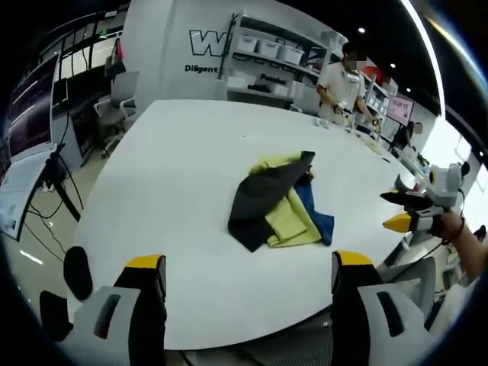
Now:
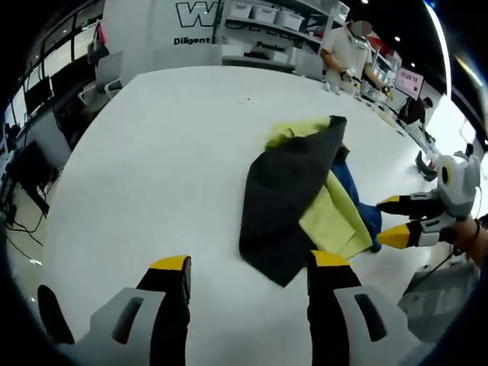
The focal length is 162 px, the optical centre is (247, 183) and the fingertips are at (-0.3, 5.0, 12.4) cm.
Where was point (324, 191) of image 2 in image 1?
[285, 202]
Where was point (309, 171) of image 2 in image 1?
[275, 189]
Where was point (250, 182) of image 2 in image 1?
[238, 193]
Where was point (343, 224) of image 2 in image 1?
[298, 222]
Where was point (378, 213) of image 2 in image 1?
[330, 220]
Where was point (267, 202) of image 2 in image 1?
[246, 204]
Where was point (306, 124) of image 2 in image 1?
[280, 158]
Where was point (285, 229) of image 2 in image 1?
[255, 219]
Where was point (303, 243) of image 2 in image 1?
[267, 229]
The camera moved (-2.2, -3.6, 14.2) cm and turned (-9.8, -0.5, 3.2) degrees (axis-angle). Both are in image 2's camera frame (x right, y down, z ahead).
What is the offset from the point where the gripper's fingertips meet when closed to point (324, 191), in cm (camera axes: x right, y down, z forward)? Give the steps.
Same point in image 1: (285, 202)
Lens distortion: too large to triangulate
Depth by eye ≈ 21.7 cm
Right of the camera ≈ 11.1 cm
Down from the camera ≈ 1.2 cm
From the fingertips = (right, down, depth) − fingertips = (11.1, 1.2, 21.7) − (-0.3, 5.0, 12.4) = (11.4, -3.8, 9.3) cm
Between the fingers? no
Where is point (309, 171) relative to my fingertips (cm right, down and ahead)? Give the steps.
Same point in image 1: (275, 189)
Lens distortion: too large to triangulate
Depth by eye ≈ 21.4 cm
Right of the camera ≈ 8.6 cm
Down from the camera ≈ -1.6 cm
From the fingertips = (right, down, depth) − fingertips = (8.6, -1.6, 21.4) − (-0.3, 5.0, 12.4) = (8.9, -6.6, 9.0) cm
Between the fingers? no
